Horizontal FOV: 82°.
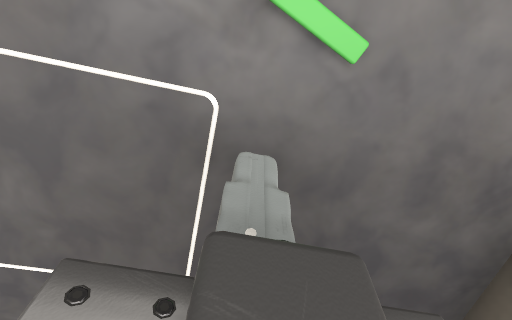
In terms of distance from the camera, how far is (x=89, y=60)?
0.16 m

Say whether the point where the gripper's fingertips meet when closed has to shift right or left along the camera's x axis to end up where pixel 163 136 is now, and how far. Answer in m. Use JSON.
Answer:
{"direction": "left", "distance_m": 0.055}

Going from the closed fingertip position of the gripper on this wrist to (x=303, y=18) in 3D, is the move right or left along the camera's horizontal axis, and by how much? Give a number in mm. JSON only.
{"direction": "right", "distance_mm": 27}

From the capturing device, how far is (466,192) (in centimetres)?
21.0

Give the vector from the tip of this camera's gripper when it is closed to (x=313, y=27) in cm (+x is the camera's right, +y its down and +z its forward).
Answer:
(3.2, -7.8, -0.3)

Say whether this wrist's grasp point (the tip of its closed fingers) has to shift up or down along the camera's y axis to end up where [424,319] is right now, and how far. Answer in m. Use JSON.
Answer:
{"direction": "down", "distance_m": 0.031}

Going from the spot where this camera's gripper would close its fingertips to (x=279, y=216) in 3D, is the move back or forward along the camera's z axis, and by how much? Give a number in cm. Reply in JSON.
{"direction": "back", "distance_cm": 4.7}

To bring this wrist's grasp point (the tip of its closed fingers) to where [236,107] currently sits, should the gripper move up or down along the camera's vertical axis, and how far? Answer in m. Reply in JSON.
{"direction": "up", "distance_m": 0.040}

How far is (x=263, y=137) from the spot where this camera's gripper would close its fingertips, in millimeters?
36

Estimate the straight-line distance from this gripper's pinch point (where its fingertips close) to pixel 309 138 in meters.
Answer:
0.05

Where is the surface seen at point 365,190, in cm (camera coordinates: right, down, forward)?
(7.6, 2.1, 20.6)

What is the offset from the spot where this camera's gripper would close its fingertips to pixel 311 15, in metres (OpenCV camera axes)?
(0.031, -0.083, -0.005)

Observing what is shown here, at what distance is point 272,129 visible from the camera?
184mm

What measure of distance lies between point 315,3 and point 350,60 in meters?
0.04

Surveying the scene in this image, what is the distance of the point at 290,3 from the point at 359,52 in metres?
0.05

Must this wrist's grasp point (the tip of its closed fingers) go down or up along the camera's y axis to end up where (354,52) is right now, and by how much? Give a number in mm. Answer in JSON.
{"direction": "up", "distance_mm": 67}

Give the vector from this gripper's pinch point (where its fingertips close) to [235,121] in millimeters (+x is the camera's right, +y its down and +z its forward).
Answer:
(-11, -32, 22)

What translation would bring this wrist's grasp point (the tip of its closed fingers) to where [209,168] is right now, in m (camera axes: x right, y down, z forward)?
(-0.029, -0.003, 0.035)

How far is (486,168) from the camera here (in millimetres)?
203
